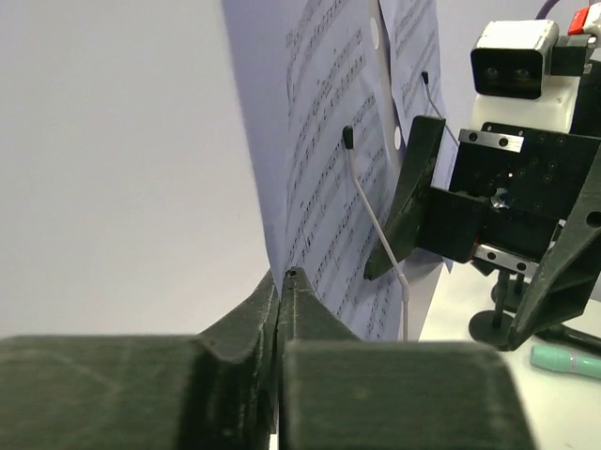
sensor-to-point (113, 344) distance:
34 millimetres.
nearest to cam (point (69, 266)|point (416, 294)):
Point (416, 294).
measured depth of point (531, 395):
687 millimetres.
